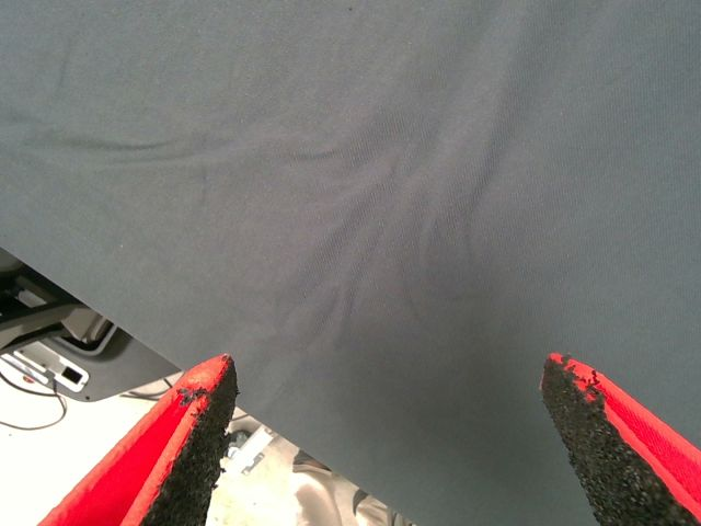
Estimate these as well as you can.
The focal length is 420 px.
distance camera the surface at [475, 449]
Answer:
roughly 22.9cm
Quick one: how much further out is the surface at [403, 308] than the surface at [582, 481]?
Answer:
roughly 12.6cm
For this image, is the surface at [561, 431] less than 4cm away from the camera?
Answer:
nope
How far is the surface at [204, 92] from me, looking through this camera?
Answer:
roughly 18.5cm
Please tell me the depth of the surface at [84, 61] as seen from the camera.
Answer:
roughly 18.4cm
need distance the surface at [84, 61] to the surface at [203, 72]
Answer:
roughly 5.3cm
Depth of the surface at [203, 72] from the viewer?
Answer:
roughly 18.3cm
